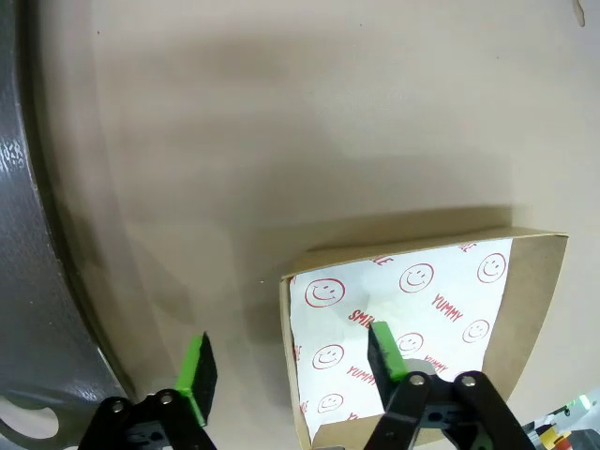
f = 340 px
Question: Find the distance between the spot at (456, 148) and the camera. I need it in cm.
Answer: The camera is 13.9 cm from the spot at (456, 148).

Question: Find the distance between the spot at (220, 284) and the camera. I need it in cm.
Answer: The camera is 15.9 cm from the spot at (220, 284).

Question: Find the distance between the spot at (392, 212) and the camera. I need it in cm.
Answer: The camera is 15.0 cm from the spot at (392, 212).

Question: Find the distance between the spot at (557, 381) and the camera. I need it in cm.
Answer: The camera is 23.7 cm from the spot at (557, 381).

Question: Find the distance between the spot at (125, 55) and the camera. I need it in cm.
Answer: The camera is 11.3 cm from the spot at (125, 55).

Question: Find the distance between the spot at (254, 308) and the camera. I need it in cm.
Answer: The camera is 16.5 cm from the spot at (254, 308).

